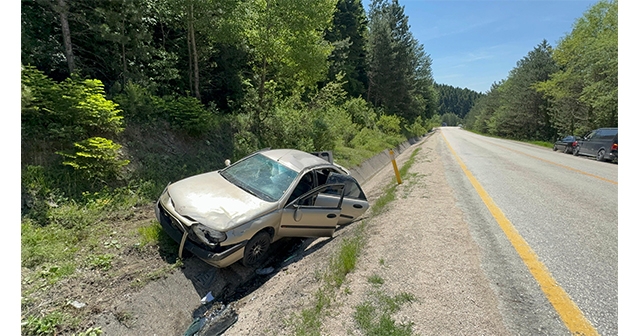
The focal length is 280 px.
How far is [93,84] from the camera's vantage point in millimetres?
6367

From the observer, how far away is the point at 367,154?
55.5 feet

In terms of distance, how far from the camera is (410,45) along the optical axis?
39469mm

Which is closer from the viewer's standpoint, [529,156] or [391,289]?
[391,289]

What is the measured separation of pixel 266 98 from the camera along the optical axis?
13750mm

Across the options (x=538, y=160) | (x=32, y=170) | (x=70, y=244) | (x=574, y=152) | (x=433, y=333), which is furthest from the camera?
(x=574, y=152)

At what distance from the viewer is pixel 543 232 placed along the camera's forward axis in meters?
4.26

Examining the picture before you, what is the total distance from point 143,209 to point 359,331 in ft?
17.5

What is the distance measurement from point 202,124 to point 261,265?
580 centimetres

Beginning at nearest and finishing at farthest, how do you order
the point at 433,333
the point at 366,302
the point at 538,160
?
the point at 433,333, the point at 366,302, the point at 538,160

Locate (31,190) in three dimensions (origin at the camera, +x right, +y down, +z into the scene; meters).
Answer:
(-5.10, 0.40, 4.98)

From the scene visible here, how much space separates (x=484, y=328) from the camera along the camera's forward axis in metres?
2.38

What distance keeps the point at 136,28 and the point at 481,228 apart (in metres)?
11.6

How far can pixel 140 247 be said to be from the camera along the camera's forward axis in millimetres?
4555

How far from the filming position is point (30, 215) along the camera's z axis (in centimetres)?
462

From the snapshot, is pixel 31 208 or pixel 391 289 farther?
pixel 31 208

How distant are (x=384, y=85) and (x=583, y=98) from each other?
18.9 metres

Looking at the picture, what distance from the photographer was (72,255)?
13.3ft

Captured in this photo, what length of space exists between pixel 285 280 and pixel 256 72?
38.5 feet

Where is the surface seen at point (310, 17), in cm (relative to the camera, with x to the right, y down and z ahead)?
(-40, -631, 1179)

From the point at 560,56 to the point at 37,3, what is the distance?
4382 centimetres

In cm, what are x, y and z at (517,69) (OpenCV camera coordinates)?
(3953, -1972, 5631)

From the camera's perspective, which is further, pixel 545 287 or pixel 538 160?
pixel 538 160
